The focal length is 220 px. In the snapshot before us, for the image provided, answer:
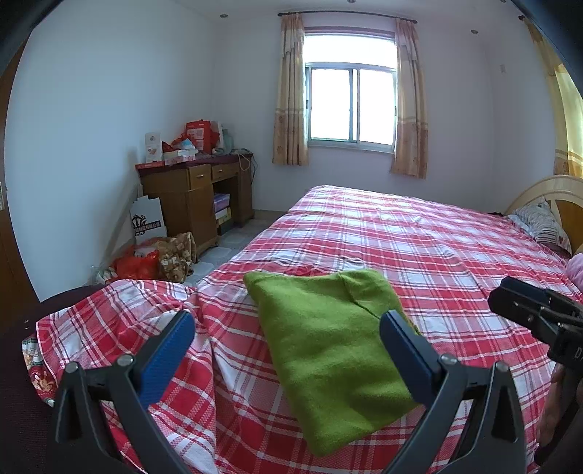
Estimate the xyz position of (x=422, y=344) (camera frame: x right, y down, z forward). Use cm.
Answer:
(6.1, 4.2, 7.8)

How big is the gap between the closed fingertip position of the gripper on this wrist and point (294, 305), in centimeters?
18.9

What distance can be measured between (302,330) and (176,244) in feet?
4.455

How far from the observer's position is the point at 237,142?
2207mm

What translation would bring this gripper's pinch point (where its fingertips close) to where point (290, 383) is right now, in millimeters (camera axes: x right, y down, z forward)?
(7, 110, 78)

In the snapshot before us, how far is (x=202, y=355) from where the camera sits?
9.40 inches

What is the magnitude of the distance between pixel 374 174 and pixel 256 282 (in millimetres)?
2017

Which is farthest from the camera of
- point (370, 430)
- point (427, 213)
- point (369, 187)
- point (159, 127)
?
point (369, 187)

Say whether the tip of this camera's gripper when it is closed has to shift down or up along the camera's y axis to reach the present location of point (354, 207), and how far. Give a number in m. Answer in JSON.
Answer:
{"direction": "up", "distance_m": 0.214}

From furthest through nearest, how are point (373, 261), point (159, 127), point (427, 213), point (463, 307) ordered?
point (159, 127), point (427, 213), point (373, 261), point (463, 307)

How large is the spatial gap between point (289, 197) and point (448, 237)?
71.30 inches

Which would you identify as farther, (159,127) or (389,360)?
(159,127)

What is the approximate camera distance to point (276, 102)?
1.945m

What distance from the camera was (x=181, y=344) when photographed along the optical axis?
94 millimetres

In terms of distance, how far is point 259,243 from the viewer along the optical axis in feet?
1.972

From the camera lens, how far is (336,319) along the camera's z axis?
0.946ft

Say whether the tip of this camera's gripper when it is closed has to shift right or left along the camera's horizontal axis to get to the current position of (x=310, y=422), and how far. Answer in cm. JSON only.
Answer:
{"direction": "right", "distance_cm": 2.7}

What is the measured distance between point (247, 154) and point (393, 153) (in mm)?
1456

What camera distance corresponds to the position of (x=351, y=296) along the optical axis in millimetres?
338

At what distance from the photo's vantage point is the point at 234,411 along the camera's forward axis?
19.6cm

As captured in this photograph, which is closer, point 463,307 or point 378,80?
point 463,307

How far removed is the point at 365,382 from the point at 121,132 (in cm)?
190.4

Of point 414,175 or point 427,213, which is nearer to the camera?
point 427,213

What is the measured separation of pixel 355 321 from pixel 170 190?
5.126 ft

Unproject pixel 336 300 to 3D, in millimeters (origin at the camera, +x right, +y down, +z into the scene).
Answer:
(80, 81, 333)

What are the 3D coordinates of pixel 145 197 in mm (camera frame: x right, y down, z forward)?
(-1054, -385, 1425)

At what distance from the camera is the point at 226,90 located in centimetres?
199.6
